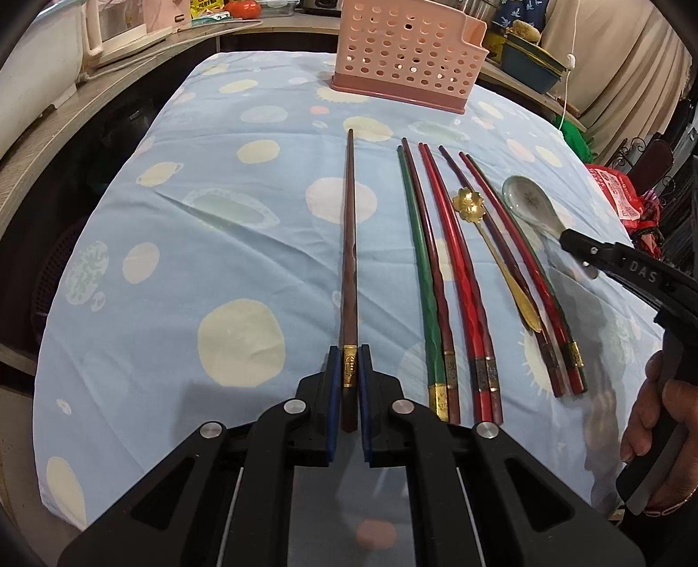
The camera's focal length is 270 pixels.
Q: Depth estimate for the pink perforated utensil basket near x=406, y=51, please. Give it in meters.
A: 0.227 m
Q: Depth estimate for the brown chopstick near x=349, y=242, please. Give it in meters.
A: 0.162 m
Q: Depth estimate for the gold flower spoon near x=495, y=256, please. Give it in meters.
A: 0.178 m
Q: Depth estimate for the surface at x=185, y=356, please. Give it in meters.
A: 0.117 m
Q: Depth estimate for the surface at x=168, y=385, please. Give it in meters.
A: 0.108 m
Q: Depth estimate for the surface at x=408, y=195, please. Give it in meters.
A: 0.192 m
